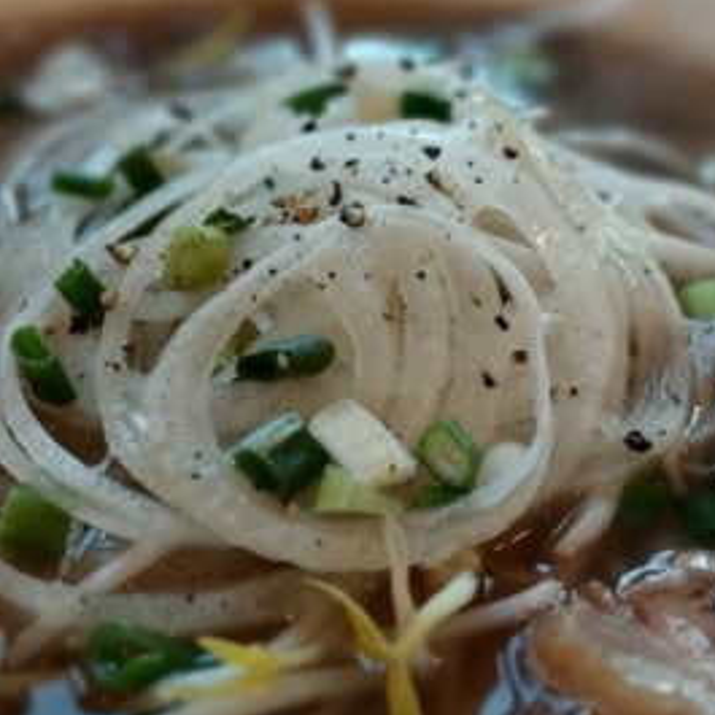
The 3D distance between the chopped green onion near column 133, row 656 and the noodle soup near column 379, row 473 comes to 3.2 centimeters.
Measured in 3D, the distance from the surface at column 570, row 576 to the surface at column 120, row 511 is 5.0 centimeters.
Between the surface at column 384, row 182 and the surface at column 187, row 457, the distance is 4.2 centimeters.
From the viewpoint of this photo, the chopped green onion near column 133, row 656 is 25.6 centimeters away.
